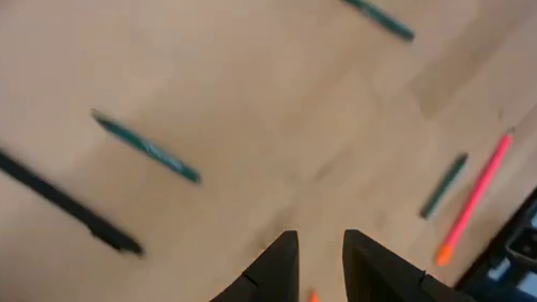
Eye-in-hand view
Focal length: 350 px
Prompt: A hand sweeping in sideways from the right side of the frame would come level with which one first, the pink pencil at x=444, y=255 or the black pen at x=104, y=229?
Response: the pink pencil

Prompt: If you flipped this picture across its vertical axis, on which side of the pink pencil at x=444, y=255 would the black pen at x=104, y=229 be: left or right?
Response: right

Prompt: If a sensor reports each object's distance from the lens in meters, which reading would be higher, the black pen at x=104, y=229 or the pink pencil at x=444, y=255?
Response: the pink pencil

